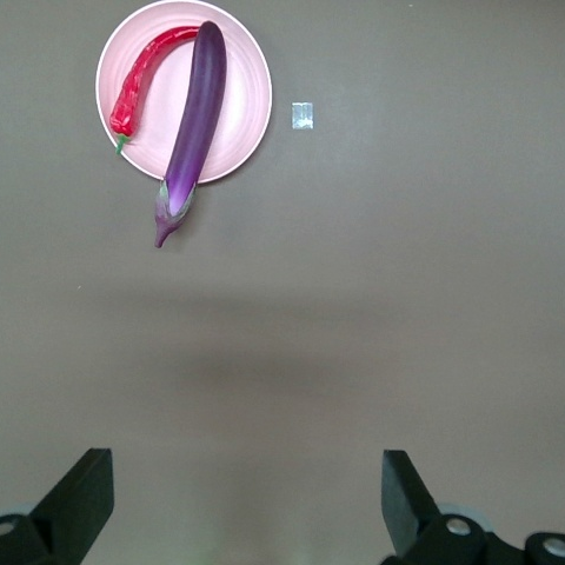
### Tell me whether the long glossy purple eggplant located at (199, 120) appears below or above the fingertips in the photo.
above

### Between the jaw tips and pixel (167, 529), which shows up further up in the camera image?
the jaw tips

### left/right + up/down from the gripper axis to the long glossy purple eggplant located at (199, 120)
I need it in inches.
left: 3.0in, then up: 8.4in

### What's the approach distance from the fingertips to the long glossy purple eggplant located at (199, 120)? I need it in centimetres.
35.1cm

